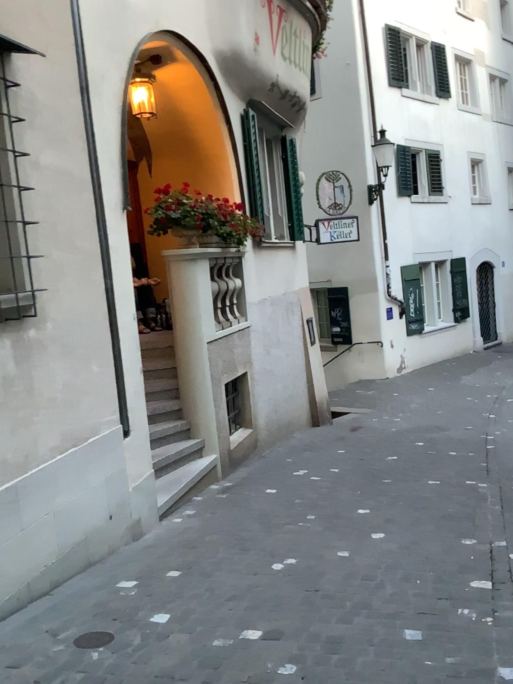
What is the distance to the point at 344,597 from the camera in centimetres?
366

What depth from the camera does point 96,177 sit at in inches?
189

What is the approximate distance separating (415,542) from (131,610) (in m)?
1.94

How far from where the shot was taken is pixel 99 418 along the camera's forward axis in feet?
15.3

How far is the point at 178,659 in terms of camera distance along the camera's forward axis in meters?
3.05

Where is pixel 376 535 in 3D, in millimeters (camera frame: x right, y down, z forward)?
(815, 1310, 4726)

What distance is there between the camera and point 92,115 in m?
4.73

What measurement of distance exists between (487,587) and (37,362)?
2756 millimetres

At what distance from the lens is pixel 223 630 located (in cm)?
332

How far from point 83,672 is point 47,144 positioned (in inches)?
114

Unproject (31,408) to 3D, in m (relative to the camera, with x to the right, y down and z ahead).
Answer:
(-1.24, 0.37, 3.89)

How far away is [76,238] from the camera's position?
14.8 ft

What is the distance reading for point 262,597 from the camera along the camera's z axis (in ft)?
12.1

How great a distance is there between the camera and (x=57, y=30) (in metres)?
4.28

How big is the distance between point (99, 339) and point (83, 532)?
1252mm

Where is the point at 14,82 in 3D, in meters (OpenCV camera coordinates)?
(-1.36, -1.46, 3.91)
